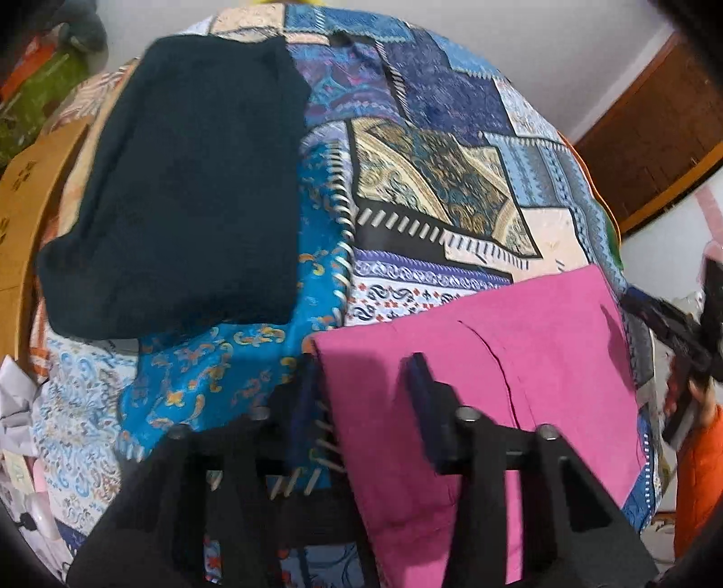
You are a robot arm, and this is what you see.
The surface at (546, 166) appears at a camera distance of 336 millimeters.
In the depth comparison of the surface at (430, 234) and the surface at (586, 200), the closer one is the surface at (430, 234).
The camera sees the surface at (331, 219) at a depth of 176 millimeters.
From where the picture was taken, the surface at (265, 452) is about 63 millimeters away.
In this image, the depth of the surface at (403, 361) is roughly 129 millimeters.
